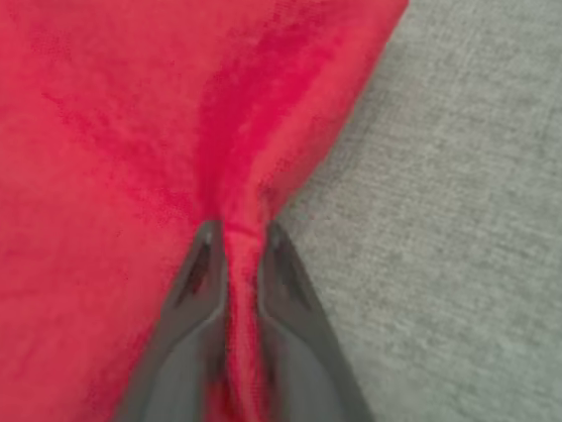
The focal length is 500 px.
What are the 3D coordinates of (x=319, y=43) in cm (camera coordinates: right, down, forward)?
(0.8, -3.4, 10.2)

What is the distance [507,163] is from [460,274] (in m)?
0.026

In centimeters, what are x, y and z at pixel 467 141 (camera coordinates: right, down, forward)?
(3.7, -1.4, 10.5)

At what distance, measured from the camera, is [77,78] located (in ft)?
0.351

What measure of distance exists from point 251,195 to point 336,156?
0.91 inches

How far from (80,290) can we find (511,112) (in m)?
0.093

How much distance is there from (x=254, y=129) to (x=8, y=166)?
53 millimetres

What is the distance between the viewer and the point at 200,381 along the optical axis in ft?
0.226

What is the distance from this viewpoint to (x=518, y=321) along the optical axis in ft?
0.290

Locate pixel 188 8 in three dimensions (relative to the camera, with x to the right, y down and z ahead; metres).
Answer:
(-0.020, -0.043, 0.102)

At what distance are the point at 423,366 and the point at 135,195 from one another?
62 mm

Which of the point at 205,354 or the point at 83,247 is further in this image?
the point at 83,247

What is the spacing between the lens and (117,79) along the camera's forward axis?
10.4cm

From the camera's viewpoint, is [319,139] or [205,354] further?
[319,139]

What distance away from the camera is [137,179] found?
10.1 centimetres

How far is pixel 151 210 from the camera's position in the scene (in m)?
0.098

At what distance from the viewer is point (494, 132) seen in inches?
4.17

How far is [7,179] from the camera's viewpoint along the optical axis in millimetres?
99

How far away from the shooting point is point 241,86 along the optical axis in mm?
101
